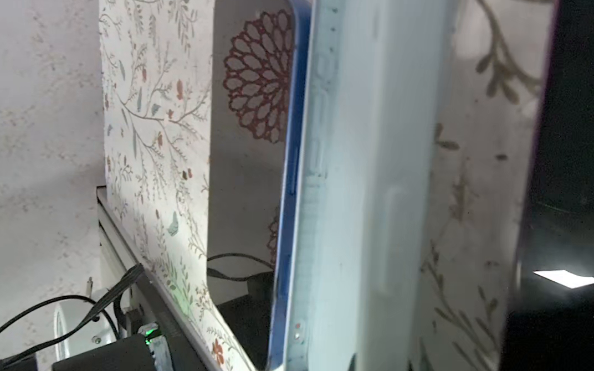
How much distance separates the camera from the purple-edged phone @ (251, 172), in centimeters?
16.7
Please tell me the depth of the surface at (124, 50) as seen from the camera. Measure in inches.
14.4
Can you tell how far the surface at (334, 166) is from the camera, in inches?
5.0
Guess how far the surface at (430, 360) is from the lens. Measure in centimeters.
10.1
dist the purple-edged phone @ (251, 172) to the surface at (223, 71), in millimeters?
45
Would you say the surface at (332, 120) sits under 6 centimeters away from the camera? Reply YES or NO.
NO.
